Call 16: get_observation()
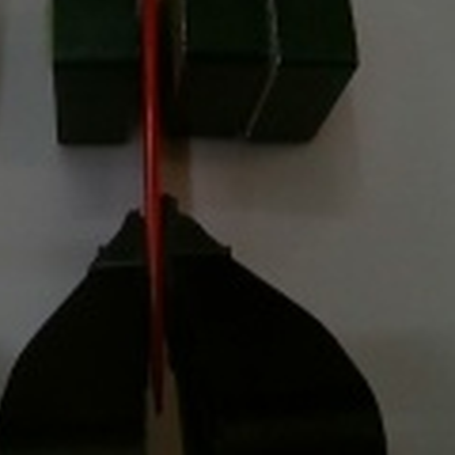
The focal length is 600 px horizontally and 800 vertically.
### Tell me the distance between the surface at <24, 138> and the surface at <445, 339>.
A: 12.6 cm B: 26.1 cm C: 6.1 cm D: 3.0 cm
A

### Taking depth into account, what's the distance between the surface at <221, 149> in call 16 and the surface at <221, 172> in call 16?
0.5 cm

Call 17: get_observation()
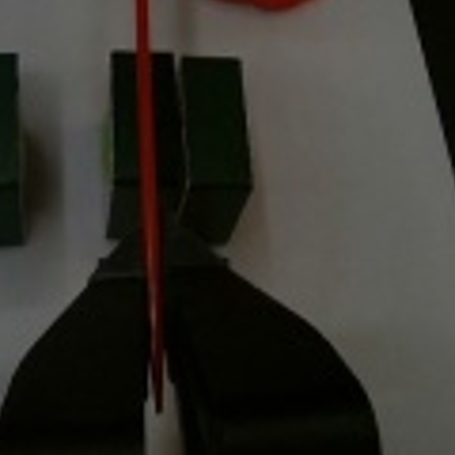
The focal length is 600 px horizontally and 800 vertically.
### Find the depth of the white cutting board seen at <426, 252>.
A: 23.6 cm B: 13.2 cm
A

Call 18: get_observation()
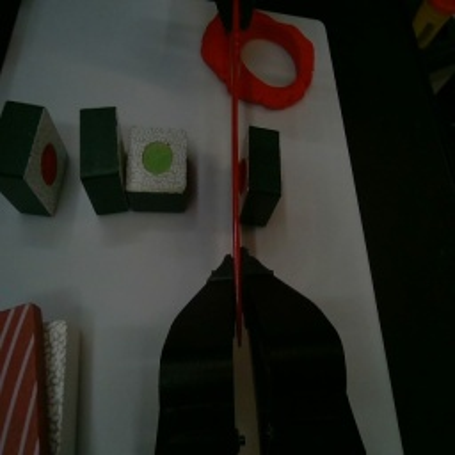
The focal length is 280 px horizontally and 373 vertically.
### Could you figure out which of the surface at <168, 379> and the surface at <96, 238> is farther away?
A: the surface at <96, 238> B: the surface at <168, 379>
A

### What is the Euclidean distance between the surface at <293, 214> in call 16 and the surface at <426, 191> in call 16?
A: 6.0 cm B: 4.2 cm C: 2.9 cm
B

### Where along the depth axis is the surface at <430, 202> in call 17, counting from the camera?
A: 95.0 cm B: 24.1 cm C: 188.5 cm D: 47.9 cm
B

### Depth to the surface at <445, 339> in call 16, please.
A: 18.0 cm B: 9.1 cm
A

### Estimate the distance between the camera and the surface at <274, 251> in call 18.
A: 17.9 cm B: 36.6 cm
A

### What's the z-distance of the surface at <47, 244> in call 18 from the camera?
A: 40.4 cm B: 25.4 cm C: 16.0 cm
C

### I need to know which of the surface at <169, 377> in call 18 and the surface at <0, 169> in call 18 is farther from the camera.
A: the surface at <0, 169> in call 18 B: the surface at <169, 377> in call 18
A

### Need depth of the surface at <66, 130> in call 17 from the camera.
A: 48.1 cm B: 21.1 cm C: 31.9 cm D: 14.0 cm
B

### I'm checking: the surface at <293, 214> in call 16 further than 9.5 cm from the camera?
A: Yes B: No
A

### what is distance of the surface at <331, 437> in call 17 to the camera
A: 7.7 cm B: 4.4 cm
A

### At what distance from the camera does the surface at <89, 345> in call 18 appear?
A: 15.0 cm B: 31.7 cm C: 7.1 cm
A

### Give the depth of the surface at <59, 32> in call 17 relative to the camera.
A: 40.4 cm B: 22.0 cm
B

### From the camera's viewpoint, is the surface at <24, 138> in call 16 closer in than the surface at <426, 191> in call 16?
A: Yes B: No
A

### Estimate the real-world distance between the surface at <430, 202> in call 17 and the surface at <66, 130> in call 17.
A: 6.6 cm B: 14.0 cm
B

